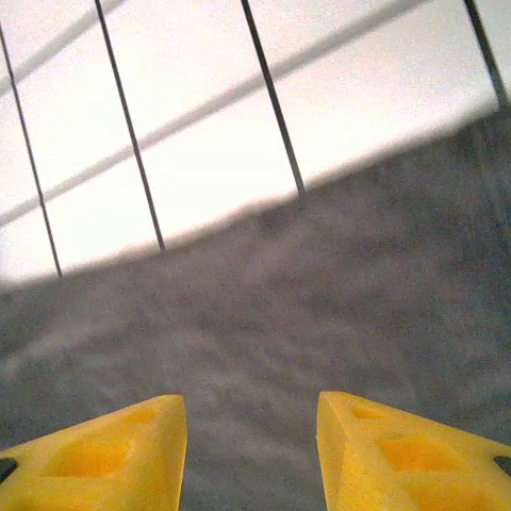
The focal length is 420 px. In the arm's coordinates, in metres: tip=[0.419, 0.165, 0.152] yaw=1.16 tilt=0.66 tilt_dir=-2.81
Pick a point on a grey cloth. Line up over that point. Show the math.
Grey cloth: pixel (416, 286)
Where the gripper would land: (374, 325)
Offset right in the image ~ 0.020 m
Offset up in the image ~ 0.020 m
Image right, in the arm's axes = (cos(yaw), sin(yaw)) = (cos(1.16), sin(1.16)) = (0.399, 0.917)
Image up, in the arm's axes = (-sin(yaw), cos(yaw)) = (-0.917, 0.399)
Move = offset right * image right + offset up * image up = 0.020 * (0.399, 0.917) + 0.020 * (-0.917, 0.399) = (-0.010, 0.026) m
Goal = tip + move = (0.419, 0.165) + (-0.010, 0.026) = (0.409, 0.191) m
Length of the move = sqrt((-0.010)**2 + 0.026**2) = 0.028 m
Lined up before the move (within 0.02 m)? 0.028 >= 0.02, so no
